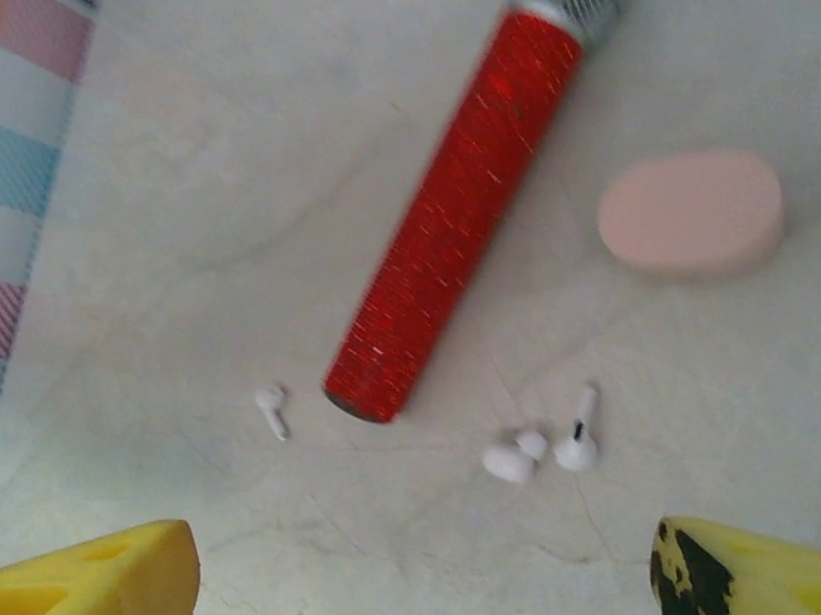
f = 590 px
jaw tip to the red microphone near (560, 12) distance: 22 centimetres.
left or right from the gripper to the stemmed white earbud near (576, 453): Right.
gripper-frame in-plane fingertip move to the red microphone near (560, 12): Right: 6 centimetres and up: 8 centimetres.
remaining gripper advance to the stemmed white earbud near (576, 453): 11 centimetres.
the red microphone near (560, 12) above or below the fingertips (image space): Above.
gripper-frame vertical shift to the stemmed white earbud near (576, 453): Down: 7 centimetres.
